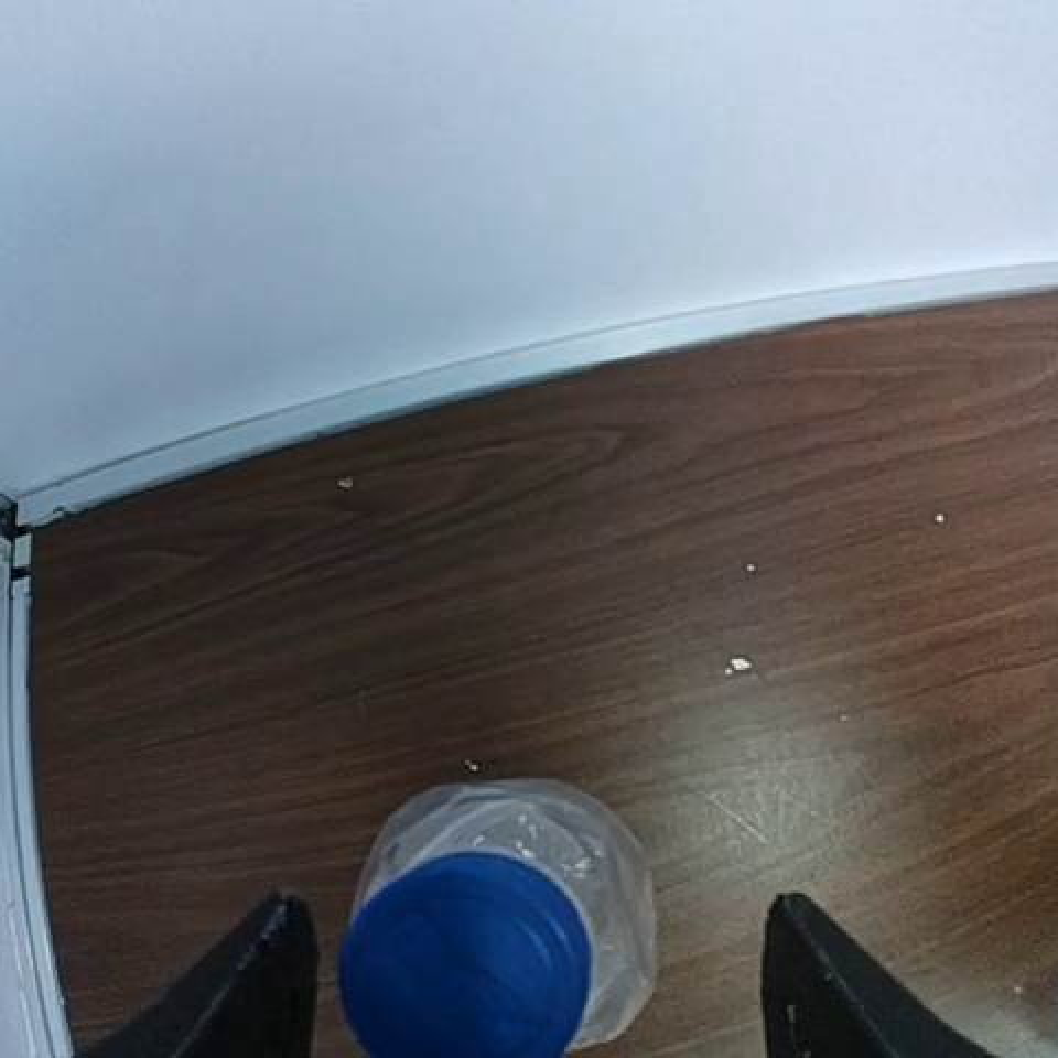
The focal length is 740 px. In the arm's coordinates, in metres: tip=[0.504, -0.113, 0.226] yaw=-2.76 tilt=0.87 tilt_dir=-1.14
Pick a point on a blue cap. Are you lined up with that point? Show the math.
Blue cap: at (463, 959)
Where the gripper would land if it went straight down: (539, 936)
Gap right in the image ≈ -0.007 m
Gap up in the image ≈ -0.001 m
Image right, in the arm's axes = (cos(yaw), sin(yaw)) = (cos(-2.76), sin(-2.76)) = (-0.928, -0.372)
Image up, in the arm's axes = (-sin(yaw), cos(yaw)) = (0.372, -0.928)
Move = gap right × image right + gap up × image up = -0.007 × (-0.928, -0.372) + (-0.001) × (0.372, -0.928) = (0.006, 0.004) m
Target = tip + move = (0.504, -0.113) + (0.006, 0.004) = (0.510, -0.109) m
Length of the move = √(0.006² + 0.004²) = 0.007 m
Lined up (within 0.02 m)? 0.007 < 0.02, so yes
